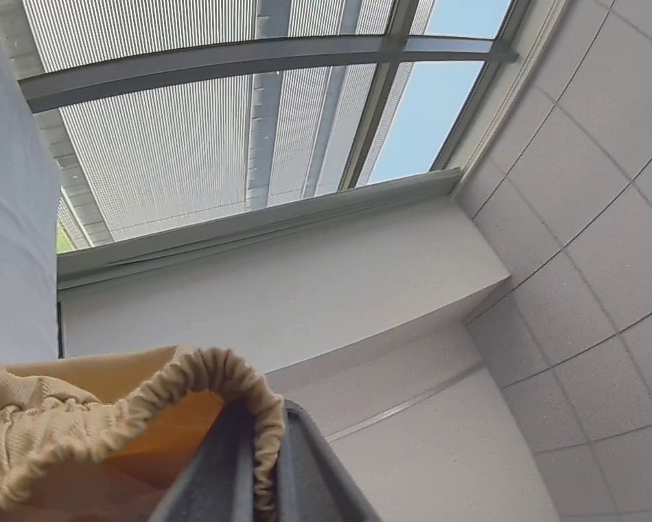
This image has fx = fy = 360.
Depth ordering question: point <121, 59> in front of point <280, 20> relative to the camera?
Yes.

Less than 4 meters from the camera: is that where point <507, 115> is?
Yes.

Depth-wise, which is further back, point <469, 233> or point <360, 203>?
Point <469, 233>.

If I drew a straight line from point <280, 20> to point <252, 227>, how long would it be?
1.1 meters.

Please tell me the depth of point <90, 64> as seen from the camera.
1.0 meters.

